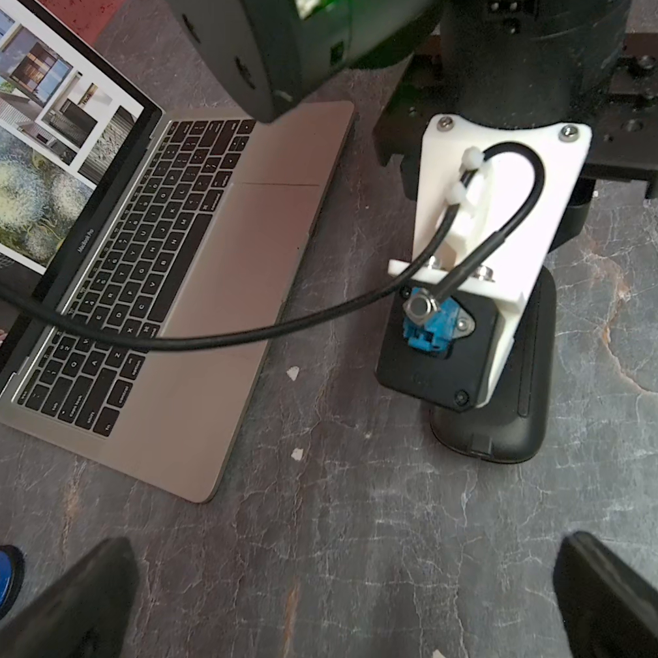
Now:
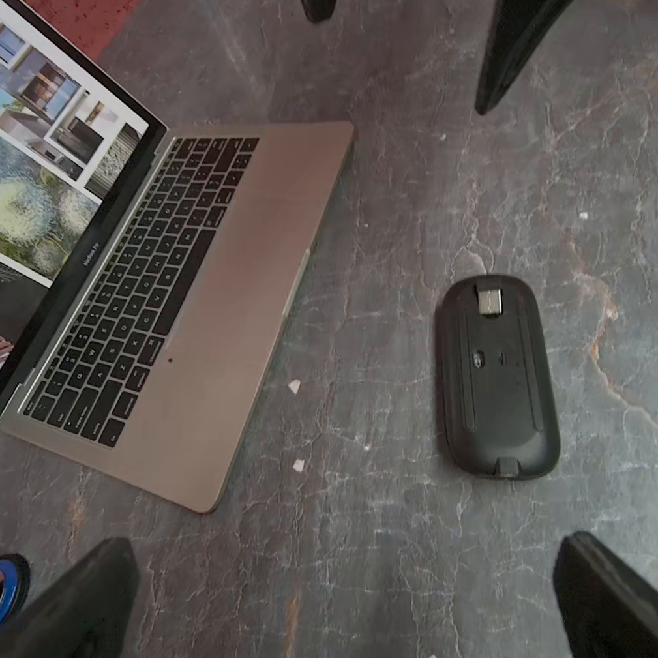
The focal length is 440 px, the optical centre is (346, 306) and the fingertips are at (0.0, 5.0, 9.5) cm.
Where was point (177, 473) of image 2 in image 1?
[173, 463]
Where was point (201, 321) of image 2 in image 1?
[198, 306]
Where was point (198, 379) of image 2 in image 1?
[194, 367]
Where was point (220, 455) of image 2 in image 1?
[216, 444]
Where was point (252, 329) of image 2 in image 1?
[250, 314]
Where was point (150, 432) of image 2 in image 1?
[146, 422]
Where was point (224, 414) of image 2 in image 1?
[221, 402]
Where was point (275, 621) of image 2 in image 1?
[273, 614]
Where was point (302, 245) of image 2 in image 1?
[301, 228]
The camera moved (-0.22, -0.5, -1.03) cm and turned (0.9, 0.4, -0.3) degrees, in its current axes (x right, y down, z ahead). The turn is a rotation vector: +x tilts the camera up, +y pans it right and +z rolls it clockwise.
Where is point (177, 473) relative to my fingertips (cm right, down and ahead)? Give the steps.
Match in image 1: (173, 463)
Lens distortion: small
Corrected for the turn = (173, 463) rotated by (-0.9, -0.4, 0.3) degrees = (168, 470)
Shift in x = 168 − 177 = -9 px, too small to triangulate
Depth ≈ 27.9 cm
Right of the camera ≈ -10.7 cm
Down from the camera ≈ 9.9 cm
Offset = (right, down, depth) − fingertips = (-10.7, 9.9, 27.9) − (0.0, 5.0, 9.5) = (-10.7, 4.9, 18.4) cm
Between the fingers? no
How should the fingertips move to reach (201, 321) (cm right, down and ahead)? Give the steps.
Match in image 1: (198, 306)
Lens distortion: small
Corrected for the turn = (198, 306) rotated by (-0.9, -0.4, 0.3) degrees = (195, 312)
Shift in y = 312 − 321 = -9 px, too small to triangulate
Depth ≈ 33.2 cm
Right of the camera = (x − centre x) × depth ÷ focal length = (201 − 346) × 33.2 ÷ 440 = -10.9 cm
Down from the camera = (y − centre y) × depth ÷ focal length = (321 − 306) × 33.2 ÷ 440 = 1.1 cm
Offset = (right, down, depth) − fingertips = (-10.9, 1.1, 33.2) − (0.0, 5.0, 9.5) = (-10.9, -3.9, 23.7) cm
Between the fingers? no
